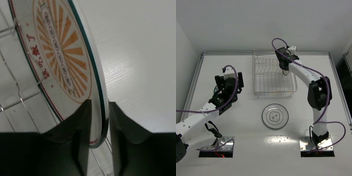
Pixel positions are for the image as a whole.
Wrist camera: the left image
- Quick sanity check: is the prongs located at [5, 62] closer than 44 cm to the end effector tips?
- yes
